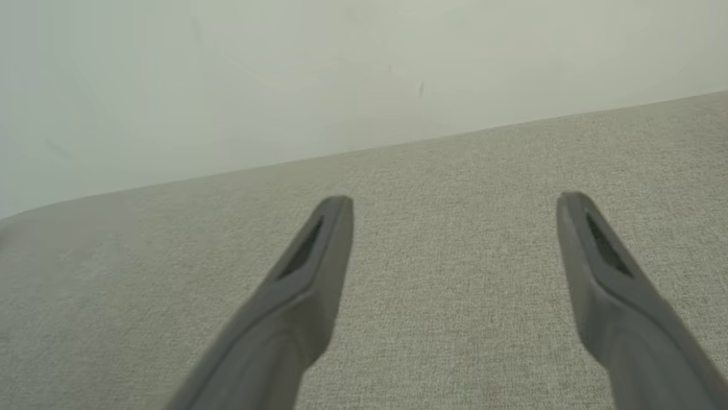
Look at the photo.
point (669, 92) vs point (639, 378) farther - point (669, 92)
nearer the camera, point (154, 176) or point (97, 402) - point (97, 402)
farther object (point (508, 268) | point (644, 2)) - point (644, 2)
point (145, 268) depth value - 41.3cm
point (669, 92) to point (639, 378) dist - 61.1cm
